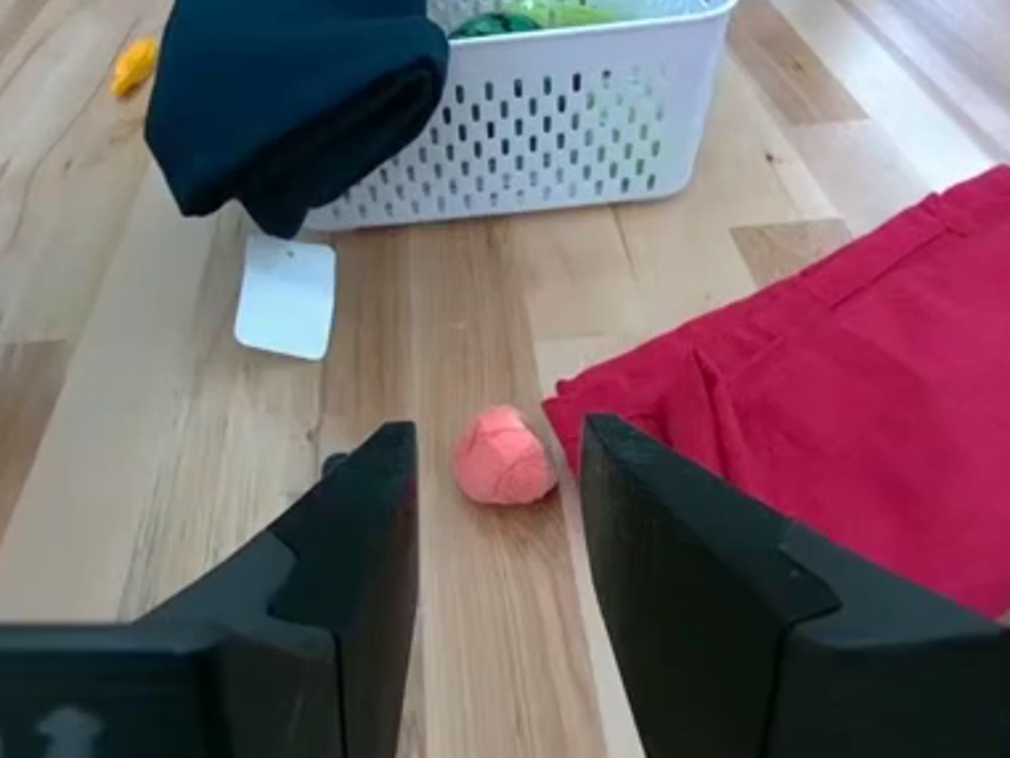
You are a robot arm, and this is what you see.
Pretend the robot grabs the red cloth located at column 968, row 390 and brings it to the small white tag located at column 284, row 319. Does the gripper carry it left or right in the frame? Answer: left
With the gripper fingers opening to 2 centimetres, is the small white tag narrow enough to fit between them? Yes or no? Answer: no
